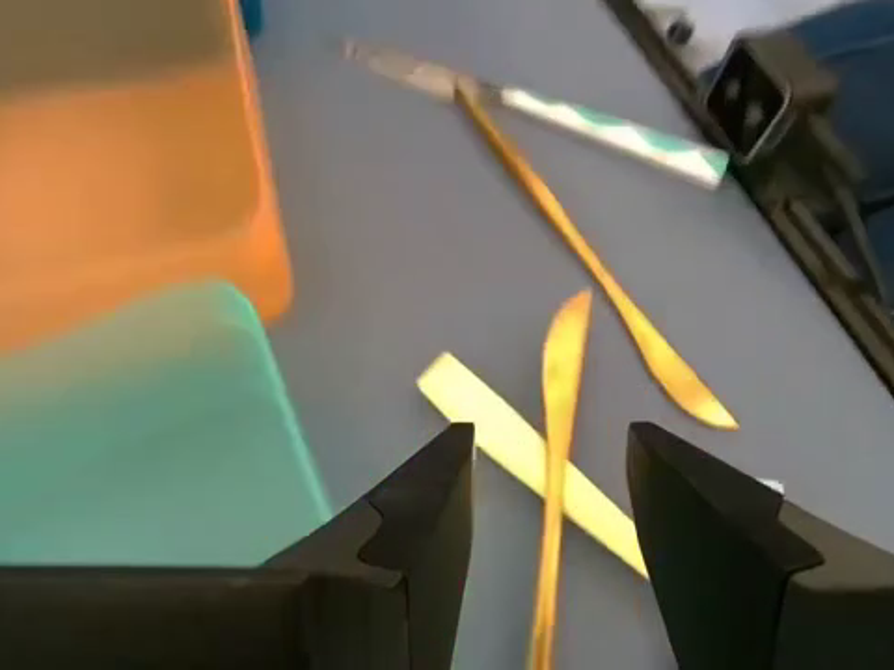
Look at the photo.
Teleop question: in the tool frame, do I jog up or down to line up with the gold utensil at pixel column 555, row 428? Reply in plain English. The gripper should go down.
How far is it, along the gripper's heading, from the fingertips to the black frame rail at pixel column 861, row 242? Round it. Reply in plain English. 6 inches in the pointing direction.
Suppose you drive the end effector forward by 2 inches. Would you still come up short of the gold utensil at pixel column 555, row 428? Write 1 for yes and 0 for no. 1
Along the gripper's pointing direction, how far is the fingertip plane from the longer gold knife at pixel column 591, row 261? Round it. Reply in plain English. Approximately 7 inches.
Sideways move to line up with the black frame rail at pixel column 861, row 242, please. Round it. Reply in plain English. It's 6 inches right.
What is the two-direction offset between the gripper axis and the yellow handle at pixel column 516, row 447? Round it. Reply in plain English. Translate 0 inches left and 2 inches down.
